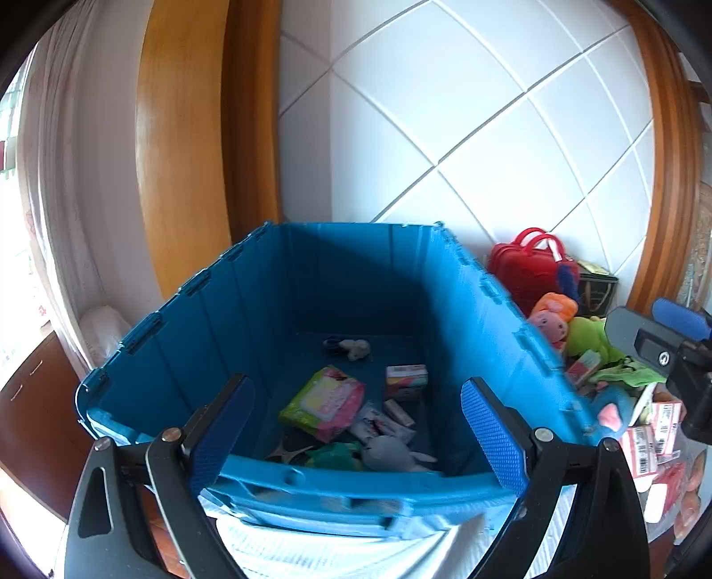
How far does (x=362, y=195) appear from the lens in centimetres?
71.4

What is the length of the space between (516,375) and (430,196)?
0.613 meters

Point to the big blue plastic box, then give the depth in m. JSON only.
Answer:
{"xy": [471, 302], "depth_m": 0.344}

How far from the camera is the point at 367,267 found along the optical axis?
634 mm

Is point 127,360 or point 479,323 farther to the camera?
point 479,323

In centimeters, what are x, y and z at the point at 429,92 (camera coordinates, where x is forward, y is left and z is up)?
(56.2, -20.0, 56.1)

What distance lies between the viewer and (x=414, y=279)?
639mm

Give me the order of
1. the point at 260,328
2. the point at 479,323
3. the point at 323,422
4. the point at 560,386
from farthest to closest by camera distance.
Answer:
1. the point at 260,328
2. the point at 323,422
3. the point at 479,323
4. the point at 560,386

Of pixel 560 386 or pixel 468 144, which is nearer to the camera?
pixel 560 386

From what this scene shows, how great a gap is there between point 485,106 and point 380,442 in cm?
85.0

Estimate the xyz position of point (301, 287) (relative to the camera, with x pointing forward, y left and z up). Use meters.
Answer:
(0.661, 0.132, 0.031)

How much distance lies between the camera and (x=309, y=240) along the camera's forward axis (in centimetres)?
61.5

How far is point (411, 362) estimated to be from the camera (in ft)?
1.961

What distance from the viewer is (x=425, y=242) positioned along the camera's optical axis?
60.1cm

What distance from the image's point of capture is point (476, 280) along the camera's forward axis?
331 millimetres

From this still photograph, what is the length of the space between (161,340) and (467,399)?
0.938 ft

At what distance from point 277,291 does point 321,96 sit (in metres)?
0.529

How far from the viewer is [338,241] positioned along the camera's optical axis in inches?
24.08
